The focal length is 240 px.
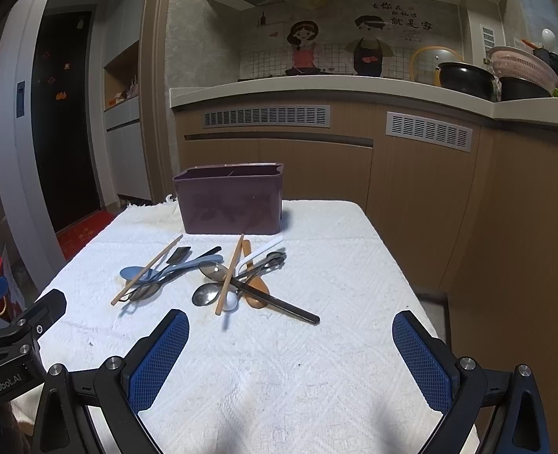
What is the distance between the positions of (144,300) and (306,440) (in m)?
0.253

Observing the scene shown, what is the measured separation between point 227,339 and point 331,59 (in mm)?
1447

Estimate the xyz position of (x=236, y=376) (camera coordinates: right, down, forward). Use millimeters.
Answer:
(-40, 134, 185)

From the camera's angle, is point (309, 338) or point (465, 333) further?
point (465, 333)

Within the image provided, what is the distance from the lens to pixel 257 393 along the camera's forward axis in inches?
6.68

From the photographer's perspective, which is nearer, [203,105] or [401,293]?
[401,293]

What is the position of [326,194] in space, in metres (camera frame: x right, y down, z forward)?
(0.177, -0.123, 0.888)

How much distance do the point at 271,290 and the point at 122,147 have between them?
2.081 metres

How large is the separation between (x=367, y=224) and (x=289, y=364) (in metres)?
0.321

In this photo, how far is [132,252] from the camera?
0.375 metres

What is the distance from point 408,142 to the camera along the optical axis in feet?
2.195

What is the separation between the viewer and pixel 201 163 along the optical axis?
1120 millimetres

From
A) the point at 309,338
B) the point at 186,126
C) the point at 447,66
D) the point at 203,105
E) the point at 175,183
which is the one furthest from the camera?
the point at 186,126

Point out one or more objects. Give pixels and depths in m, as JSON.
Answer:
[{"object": "white-clothed table", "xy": [309, 365], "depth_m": 0.194}, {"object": "dark purple utensil holder", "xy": [229, 199], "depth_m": 0.391}, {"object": "wooden spoon", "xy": [257, 302], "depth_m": 0.269}, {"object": "white spoon", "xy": [231, 302], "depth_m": 0.262}, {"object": "wooden chopstick", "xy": [146, 268], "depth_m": 0.308}]

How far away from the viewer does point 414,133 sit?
2.121ft

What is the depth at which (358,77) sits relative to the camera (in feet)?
2.076

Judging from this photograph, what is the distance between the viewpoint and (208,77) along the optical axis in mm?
1185

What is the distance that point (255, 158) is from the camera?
967 millimetres
